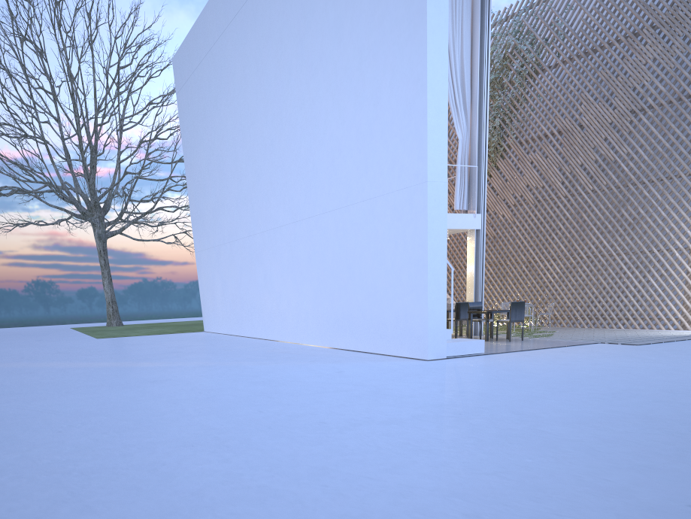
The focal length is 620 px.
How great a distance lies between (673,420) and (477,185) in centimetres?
558

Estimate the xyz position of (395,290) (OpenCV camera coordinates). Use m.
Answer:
(0.45, 0.27, 5.92)

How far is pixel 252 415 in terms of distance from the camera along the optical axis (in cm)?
320

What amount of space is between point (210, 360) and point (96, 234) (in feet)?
39.5

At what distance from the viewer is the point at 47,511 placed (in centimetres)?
175

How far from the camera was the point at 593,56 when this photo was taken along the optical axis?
900cm

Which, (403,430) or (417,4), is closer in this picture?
(403,430)

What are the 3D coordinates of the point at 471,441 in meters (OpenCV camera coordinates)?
(0.50, 0.68, 2.40)

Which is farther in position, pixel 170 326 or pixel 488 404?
pixel 170 326

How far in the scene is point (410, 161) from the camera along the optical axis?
5.72 metres

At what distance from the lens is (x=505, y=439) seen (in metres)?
2.41

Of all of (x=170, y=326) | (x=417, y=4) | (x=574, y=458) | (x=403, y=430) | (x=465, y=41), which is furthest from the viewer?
(x=170, y=326)

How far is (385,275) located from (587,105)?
173 inches

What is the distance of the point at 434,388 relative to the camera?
386 centimetres

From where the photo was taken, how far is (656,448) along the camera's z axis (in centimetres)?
217

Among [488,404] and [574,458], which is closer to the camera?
[574,458]

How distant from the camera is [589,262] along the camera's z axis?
8.75 metres

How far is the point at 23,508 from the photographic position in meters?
1.79

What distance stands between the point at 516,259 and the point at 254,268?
12.7ft

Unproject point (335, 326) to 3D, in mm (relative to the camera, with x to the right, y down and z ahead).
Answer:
(-110, 693, 7063)

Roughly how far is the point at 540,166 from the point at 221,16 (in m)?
4.62

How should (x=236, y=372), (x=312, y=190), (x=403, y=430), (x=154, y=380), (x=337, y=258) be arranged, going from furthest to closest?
(x=312, y=190), (x=337, y=258), (x=236, y=372), (x=154, y=380), (x=403, y=430)

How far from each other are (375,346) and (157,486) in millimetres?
4398
